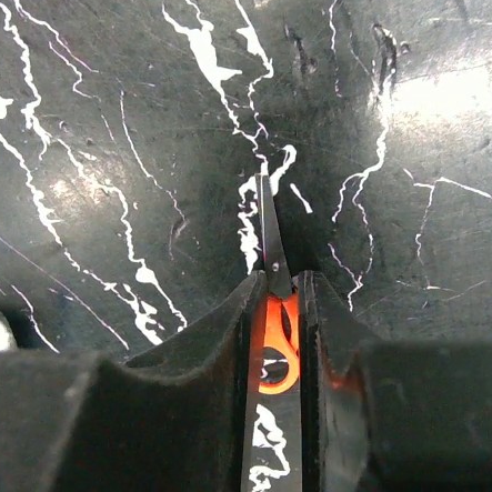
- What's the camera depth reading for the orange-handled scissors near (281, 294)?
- Roughly 15.5 cm from the viewpoint.
